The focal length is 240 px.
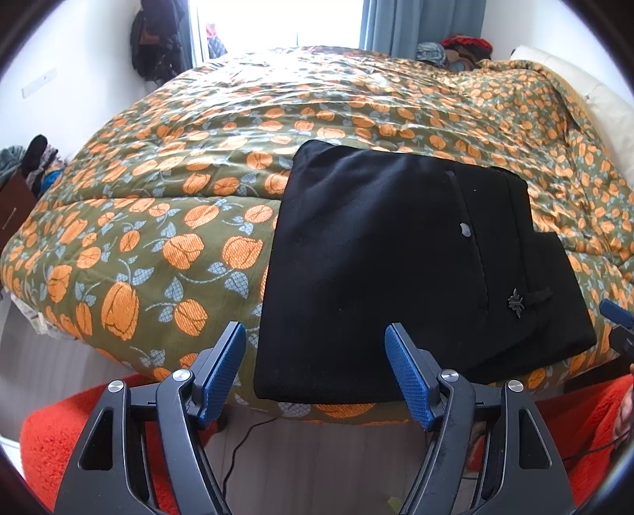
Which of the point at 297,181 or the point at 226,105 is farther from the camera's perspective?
the point at 226,105

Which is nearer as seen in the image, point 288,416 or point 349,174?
point 288,416

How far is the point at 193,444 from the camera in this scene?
0.150 ft

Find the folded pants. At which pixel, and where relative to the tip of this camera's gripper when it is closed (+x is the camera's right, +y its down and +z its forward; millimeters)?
[380,277], offset (41, -25, 14)

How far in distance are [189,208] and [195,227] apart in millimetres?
36

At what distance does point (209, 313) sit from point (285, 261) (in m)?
0.071

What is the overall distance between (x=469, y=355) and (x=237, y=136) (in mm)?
413

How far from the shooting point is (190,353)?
6.11 inches

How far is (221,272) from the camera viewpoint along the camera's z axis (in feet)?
0.620

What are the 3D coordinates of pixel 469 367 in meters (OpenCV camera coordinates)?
(0.100, 0.068, 0.124)

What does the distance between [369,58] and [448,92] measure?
661 mm

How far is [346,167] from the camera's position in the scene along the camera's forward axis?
0.199m

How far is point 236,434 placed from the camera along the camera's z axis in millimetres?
486

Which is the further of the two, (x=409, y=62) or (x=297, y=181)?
(x=409, y=62)

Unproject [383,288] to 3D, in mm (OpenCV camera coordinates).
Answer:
(42, 16, 143)

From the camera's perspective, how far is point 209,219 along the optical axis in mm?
228

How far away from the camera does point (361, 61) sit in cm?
90.3

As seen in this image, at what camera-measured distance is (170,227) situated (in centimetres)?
21.9
